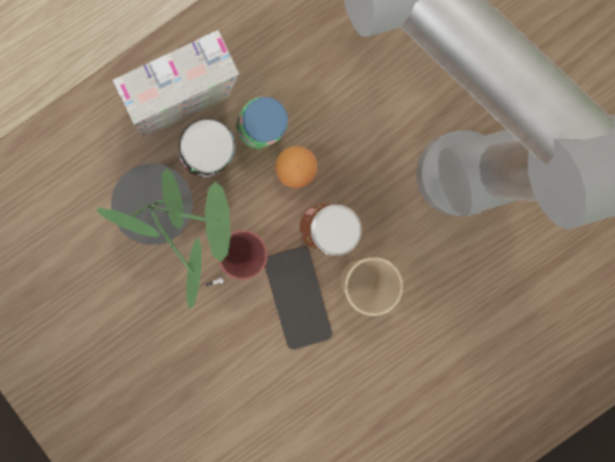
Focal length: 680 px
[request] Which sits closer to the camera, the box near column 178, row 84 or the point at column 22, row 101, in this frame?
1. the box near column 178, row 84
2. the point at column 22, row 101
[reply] 1
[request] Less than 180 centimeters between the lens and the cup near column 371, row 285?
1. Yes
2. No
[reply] 1
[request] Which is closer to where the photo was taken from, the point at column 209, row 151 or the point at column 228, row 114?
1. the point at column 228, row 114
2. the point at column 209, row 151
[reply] 2
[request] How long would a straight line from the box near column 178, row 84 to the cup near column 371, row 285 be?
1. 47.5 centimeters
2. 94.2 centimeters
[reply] 1
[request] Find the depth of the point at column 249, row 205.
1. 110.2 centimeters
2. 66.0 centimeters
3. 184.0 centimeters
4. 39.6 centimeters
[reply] 1
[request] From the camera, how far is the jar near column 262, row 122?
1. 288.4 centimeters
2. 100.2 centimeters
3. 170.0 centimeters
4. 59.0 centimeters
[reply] 2
